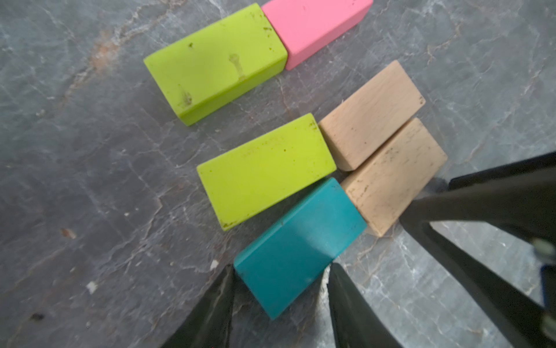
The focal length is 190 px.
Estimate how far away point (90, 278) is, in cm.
8.6
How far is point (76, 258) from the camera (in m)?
0.086
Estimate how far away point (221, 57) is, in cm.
9.1
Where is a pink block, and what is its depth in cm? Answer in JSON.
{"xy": [309, 23], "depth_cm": 10.1}
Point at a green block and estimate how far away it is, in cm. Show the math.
Pixel: (228, 57)
Edges: (163, 94), (273, 29)
Size in pixels = √((273 − 163)² + (94 − 29)²) = 128 px
True size ≈ 6.0 cm
Depth = focal length × true size / size in pixels = 190 × 6.0 / 128 = 8.9 cm
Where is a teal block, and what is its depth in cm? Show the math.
Pixel: (284, 260)
Edges: (251, 291), (352, 203)
Size in pixels = √((352 − 251)² + (291 − 203)²) = 134 px
True size ≈ 5.9 cm
Depth = focal length × true size / size in pixels = 190 × 5.9 / 134 = 8.4 cm
